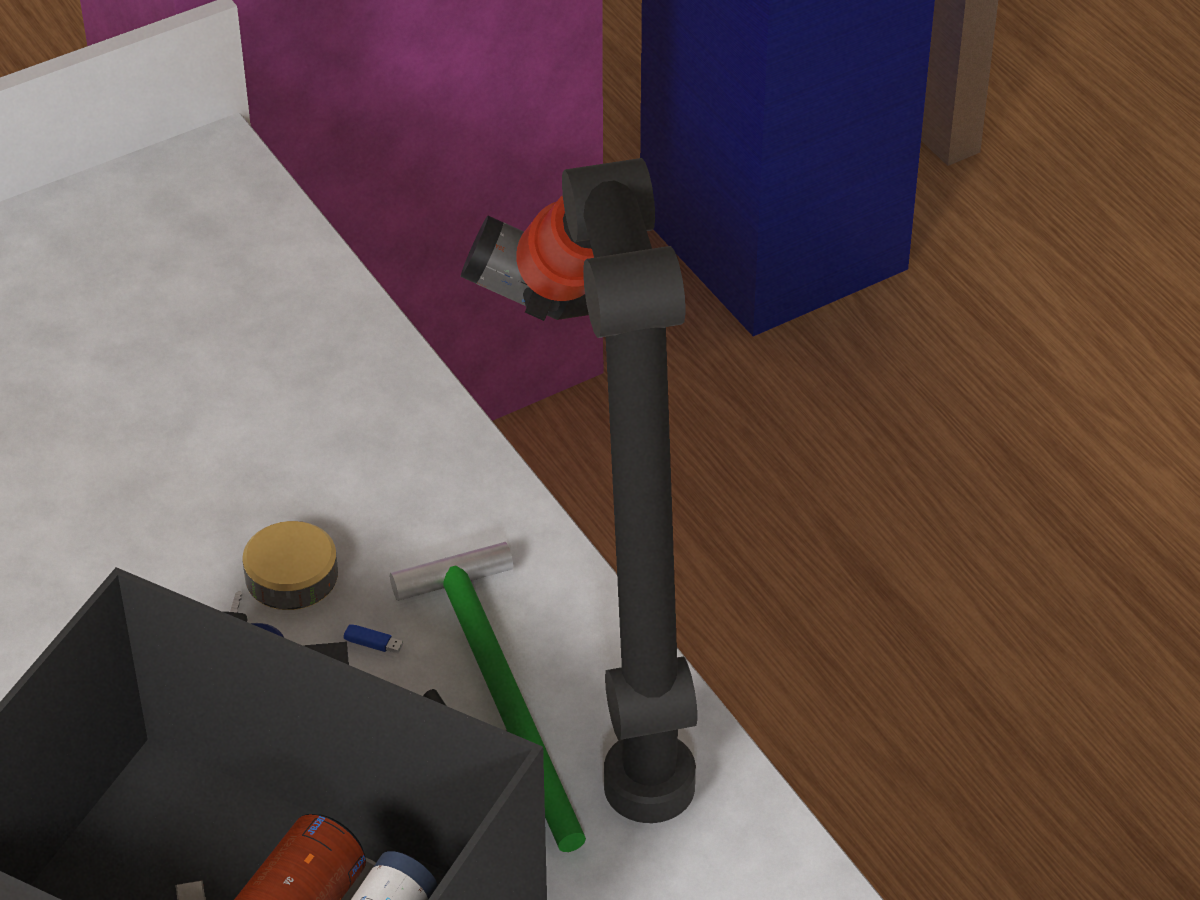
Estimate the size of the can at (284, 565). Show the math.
Physical size ≈ 8.4 cm
Edge pixels: (244, 571), (336, 559)
Size in the image = √((336 − 244)² + (571 − 559)²) = 93 px
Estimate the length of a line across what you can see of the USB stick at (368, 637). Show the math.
Physical size ≈ 5.3 cm
Edge pixels: (345, 631), (400, 647)
Size in the image = √((400 − 345)² + (647 − 631)²) = 57 px
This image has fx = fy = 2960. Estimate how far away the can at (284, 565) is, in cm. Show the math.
Depth = focal length × physical size ÷ size in the image = 2960 × 8.4 ÷ 93 = 267.4 cm
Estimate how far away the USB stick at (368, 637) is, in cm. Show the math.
Depth = focal length × physical size ÷ size in the image = 2960 × 5.3 ÷ 57 = 275.2 cm
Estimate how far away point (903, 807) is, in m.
3.679
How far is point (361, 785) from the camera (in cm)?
245.7
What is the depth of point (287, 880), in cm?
228.3
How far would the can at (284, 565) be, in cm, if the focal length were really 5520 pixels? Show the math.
Depth = focal length × physical size ÷ size in the image = 5520 × 8.4 ÷ 93 = 498.6 cm
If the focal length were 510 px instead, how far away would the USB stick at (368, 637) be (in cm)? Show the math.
Depth = focal length × physical size ÷ size in the image = 510 × 5.3 ÷ 57 = 47.4 cm
